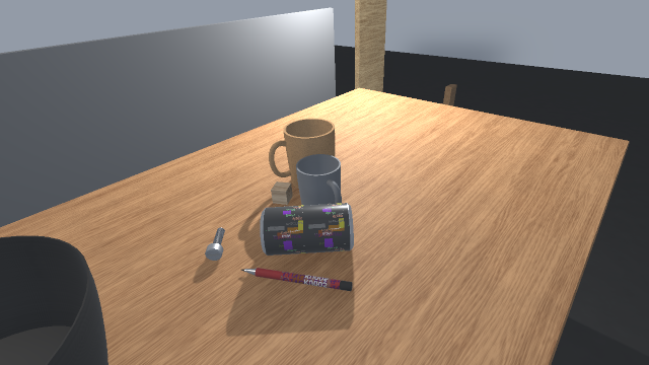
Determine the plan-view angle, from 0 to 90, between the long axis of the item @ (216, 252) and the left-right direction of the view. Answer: Roughly 86 deg
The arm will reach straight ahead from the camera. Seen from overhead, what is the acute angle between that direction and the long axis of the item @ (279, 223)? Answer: Roughly 90 deg
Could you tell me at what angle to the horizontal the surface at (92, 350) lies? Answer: Roughly 78 deg
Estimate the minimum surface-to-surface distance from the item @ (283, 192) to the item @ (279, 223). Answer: Roughly 7.5 cm
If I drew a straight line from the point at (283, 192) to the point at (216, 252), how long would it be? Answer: Roughly 15.3 cm
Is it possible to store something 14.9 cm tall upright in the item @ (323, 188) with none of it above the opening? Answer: No
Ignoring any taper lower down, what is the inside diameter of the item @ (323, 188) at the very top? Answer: Roughly 6.6 cm
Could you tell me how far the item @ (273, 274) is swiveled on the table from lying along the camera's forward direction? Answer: Roughly 75 deg
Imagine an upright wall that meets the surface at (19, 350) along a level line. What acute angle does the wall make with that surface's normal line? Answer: Roughly 0 deg
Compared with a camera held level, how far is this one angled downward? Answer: Roughly 32 deg
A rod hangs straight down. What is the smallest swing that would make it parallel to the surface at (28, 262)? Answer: Roughly 10 deg
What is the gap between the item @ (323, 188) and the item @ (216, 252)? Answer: Roughly 12.9 cm
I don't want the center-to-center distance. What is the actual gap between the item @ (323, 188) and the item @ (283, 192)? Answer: Roughly 2.2 cm
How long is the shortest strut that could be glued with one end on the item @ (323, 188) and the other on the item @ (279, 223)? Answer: Roughly 1.1 cm
